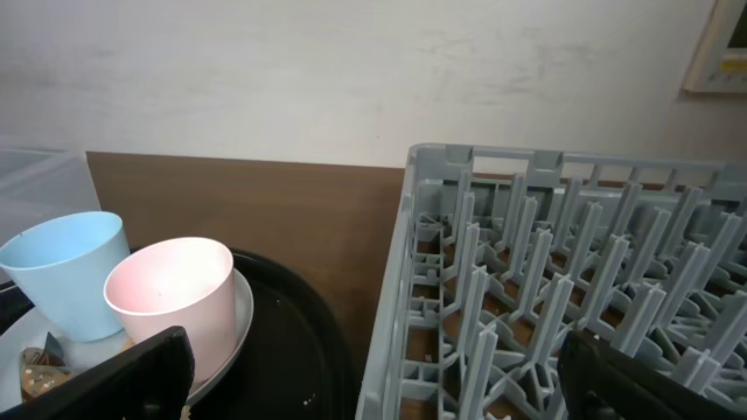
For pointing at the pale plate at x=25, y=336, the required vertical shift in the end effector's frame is down.
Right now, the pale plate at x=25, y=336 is 340 mm from the gripper tips.
